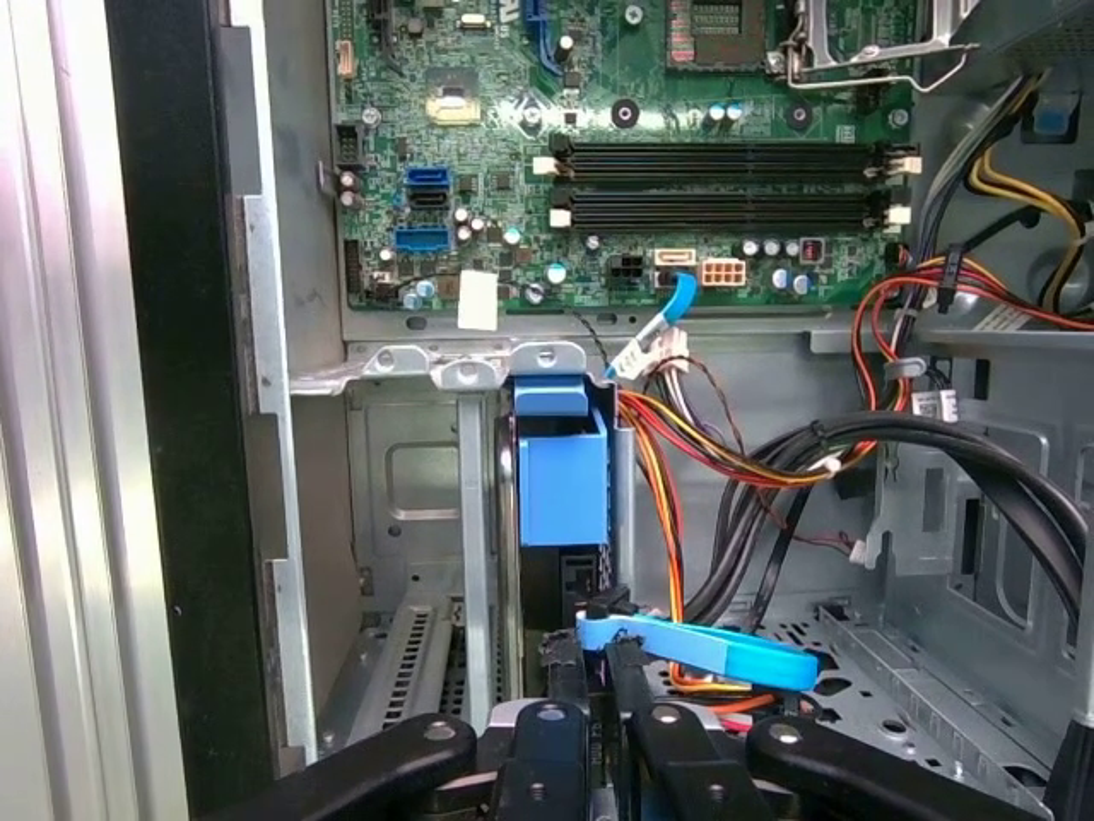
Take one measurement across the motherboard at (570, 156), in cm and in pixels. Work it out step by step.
Real size ~ 23.5 cm
Endpoints: (335, 156), (908, 156)
Size in pixels = 908 - 335 = 573 px
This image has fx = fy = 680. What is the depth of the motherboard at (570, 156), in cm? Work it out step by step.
Distance = focal length * real size / size in pixels = 680 * 23.5 / 573 = 27.9 cm
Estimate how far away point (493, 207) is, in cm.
28.5
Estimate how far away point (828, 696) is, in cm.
26.3
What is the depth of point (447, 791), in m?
0.10
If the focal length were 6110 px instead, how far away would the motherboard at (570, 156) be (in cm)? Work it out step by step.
Distance = focal length * real size / size in pixels = 6110 * 23.5 / 573 = 250.6 cm
